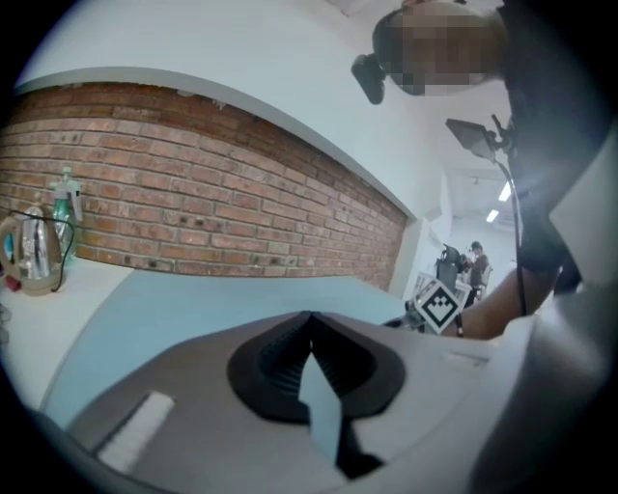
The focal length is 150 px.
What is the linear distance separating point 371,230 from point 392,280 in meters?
0.88

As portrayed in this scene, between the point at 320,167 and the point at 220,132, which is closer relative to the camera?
the point at 220,132

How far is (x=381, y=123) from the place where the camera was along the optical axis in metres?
0.70

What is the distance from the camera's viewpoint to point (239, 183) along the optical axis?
1.655 ft

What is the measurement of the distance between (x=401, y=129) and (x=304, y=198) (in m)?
1.00

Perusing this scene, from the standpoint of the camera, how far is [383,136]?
732 mm

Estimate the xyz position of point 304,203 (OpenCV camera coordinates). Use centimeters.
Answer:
(-2.7, -19.2, 68.9)

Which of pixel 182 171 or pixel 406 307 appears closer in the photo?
pixel 406 307

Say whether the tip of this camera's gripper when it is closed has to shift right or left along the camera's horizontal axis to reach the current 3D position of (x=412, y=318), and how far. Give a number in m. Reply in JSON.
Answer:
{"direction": "right", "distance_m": 0.186}

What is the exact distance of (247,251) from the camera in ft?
1.90

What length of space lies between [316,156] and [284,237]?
431 millimetres

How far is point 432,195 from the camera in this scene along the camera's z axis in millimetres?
1283

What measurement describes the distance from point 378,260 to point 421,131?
150.9 centimetres

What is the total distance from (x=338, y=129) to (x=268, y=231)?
541 mm

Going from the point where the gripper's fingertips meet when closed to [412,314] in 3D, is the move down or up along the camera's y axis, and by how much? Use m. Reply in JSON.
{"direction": "down", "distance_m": 0.084}

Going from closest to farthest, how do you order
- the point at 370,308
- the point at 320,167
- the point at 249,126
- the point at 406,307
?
the point at 406,307 → the point at 249,126 → the point at 370,308 → the point at 320,167

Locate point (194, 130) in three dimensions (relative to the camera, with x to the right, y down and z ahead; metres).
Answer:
(-0.407, -0.396, 0.356)

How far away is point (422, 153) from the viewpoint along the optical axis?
46.69 inches

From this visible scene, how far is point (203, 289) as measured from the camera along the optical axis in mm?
413

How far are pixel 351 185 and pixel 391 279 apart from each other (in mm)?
1275

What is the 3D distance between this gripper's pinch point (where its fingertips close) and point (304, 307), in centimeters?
42.8

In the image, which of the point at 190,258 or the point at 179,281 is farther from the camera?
the point at 190,258

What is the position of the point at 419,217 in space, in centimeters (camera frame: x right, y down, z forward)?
(119.9, -28.0, 138.0)

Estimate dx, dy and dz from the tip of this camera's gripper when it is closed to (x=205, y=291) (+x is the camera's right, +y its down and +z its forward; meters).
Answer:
(-0.353, 0.108, 0.298)

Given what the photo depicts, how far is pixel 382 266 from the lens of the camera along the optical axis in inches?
52.81

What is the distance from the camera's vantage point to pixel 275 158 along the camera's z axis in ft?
1.83

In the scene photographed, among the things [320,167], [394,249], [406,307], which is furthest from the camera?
[394,249]
